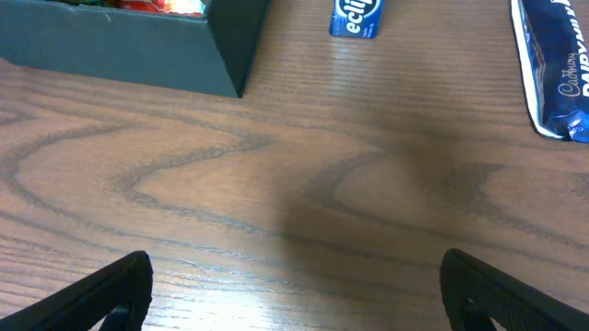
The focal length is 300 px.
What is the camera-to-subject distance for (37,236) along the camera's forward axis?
0.666 ft

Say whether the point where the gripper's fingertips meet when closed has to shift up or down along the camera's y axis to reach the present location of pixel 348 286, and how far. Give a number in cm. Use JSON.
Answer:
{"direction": "down", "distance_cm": 3.9}

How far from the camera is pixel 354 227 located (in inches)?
7.55

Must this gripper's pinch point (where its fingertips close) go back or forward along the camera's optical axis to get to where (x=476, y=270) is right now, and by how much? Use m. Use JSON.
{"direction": "back", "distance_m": 0.018}

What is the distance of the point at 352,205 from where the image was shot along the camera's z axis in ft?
0.645

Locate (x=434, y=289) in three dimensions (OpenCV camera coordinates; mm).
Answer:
(85, 75, 177)

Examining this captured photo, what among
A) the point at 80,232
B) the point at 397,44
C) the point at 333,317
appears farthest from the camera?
the point at 397,44

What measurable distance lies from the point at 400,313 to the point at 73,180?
0.239 m

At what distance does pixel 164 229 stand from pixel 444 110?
21.3 centimetres

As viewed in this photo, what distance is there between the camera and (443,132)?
21.0 centimetres

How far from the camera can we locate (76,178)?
0.215 m

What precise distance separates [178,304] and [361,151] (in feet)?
0.508

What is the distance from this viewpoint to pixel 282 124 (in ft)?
0.721

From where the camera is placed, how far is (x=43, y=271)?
7.67 inches

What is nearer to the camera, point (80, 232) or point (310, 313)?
point (310, 313)

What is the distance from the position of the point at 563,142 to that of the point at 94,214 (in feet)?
1.073

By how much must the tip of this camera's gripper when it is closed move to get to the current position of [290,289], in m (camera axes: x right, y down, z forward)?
(-0.001, 0.042, 0.087)

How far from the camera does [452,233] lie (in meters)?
0.187

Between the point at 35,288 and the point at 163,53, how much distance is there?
17.3 centimetres

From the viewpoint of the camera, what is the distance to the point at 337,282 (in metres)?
0.181

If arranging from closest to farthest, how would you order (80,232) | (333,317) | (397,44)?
(333,317) < (80,232) < (397,44)

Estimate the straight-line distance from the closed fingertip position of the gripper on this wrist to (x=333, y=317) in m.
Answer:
0.101

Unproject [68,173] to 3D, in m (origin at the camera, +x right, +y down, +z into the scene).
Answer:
(-0.164, 0.007, 0.217)

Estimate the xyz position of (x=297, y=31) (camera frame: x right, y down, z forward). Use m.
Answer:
(0.005, -0.110, 0.248)

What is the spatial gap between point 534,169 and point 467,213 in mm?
57

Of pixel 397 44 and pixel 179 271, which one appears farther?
pixel 397 44
